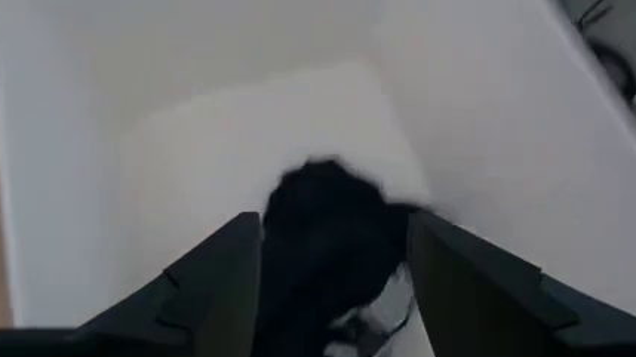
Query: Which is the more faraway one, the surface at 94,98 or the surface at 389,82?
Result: the surface at 389,82
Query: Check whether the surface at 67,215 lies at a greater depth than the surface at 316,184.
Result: no
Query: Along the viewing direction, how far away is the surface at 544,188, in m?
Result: approximately 0.32 m
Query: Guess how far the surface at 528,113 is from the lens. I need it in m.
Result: approximately 0.32 m
